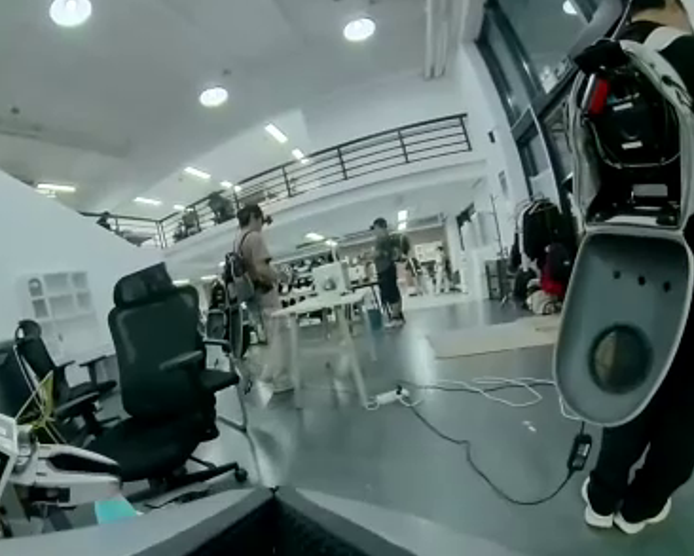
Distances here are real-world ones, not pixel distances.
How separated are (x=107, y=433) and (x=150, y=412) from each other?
22.3 centimetres

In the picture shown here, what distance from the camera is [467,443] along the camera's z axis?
1.272m

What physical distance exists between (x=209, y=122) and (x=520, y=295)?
7048 millimetres

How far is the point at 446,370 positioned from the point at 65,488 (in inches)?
96.49

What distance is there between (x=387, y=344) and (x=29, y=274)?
4.526m

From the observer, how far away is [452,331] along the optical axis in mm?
3529

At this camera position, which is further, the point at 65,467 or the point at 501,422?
the point at 501,422

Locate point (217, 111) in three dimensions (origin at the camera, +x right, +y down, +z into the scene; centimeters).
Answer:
(-267.9, -390.6, 586.4)

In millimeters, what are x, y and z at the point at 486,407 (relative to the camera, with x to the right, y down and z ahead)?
(874, 727, 1602)

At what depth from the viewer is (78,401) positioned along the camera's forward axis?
774 millimetres

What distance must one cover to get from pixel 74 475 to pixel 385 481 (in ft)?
4.007

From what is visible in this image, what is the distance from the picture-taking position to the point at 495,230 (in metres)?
5.352

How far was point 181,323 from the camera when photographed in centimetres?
113.9

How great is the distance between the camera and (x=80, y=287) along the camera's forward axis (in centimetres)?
295.8

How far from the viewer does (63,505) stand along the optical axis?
0.142 meters

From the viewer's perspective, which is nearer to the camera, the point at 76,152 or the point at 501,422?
the point at 501,422

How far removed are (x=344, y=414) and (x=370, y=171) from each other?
5.099 m

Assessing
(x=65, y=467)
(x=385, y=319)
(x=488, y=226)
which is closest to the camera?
(x=65, y=467)

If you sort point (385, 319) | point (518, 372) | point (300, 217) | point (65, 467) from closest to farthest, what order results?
point (65, 467), point (518, 372), point (385, 319), point (300, 217)

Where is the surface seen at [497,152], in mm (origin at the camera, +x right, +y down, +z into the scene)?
(2480, -2083, 4650)

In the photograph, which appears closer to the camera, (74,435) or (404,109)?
(74,435)

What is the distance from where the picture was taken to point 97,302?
317.8cm

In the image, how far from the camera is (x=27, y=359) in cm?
126.2
